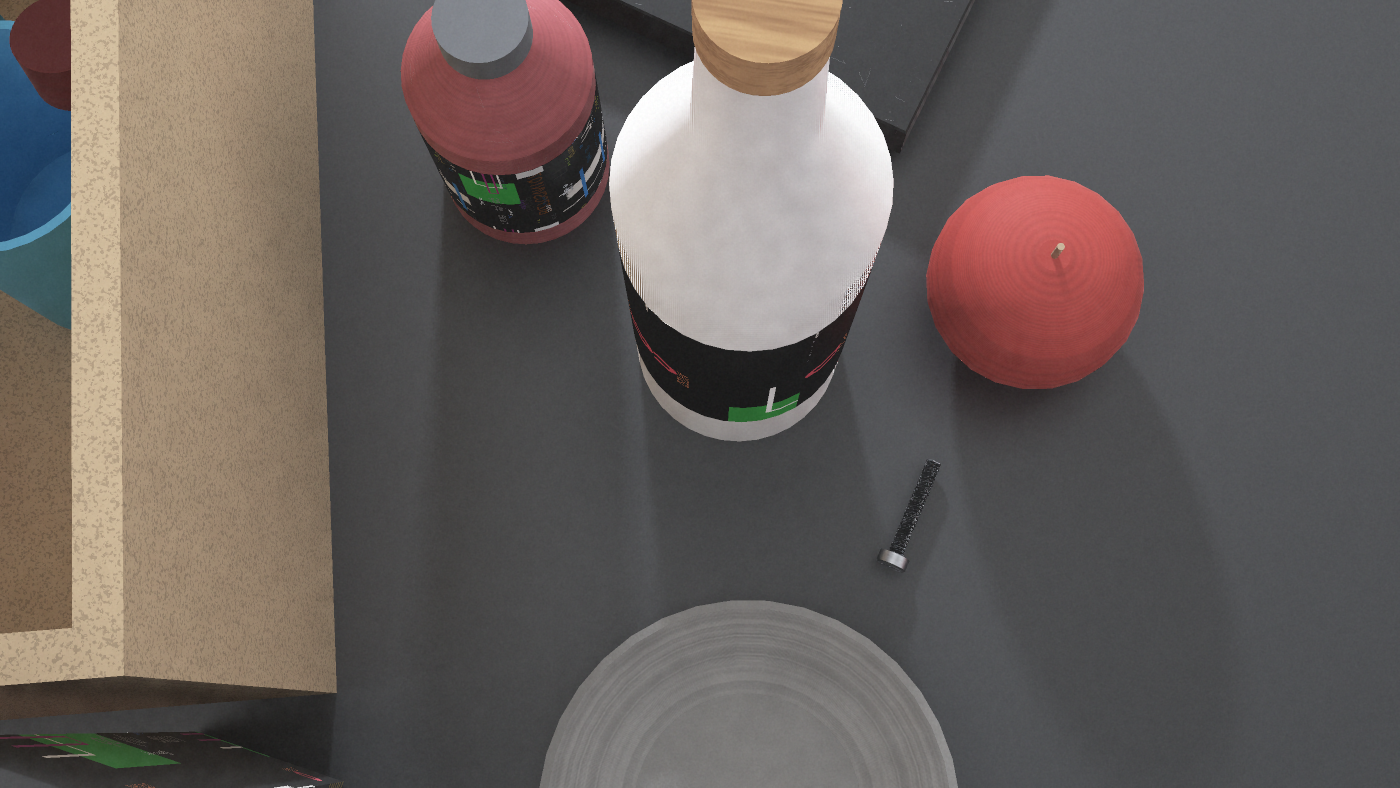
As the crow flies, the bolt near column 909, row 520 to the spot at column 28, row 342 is 338 mm.
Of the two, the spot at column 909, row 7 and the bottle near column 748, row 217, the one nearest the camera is the bottle near column 748, row 217.
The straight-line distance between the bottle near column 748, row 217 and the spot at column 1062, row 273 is 191 mm.
